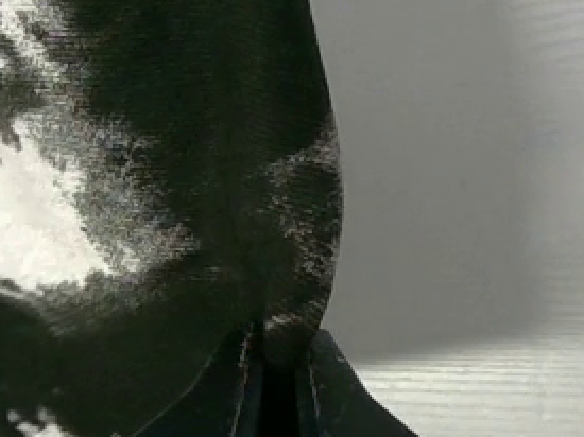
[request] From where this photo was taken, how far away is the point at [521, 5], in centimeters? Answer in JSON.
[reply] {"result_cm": 28.7}
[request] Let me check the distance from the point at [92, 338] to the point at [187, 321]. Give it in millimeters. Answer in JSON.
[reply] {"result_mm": 26}
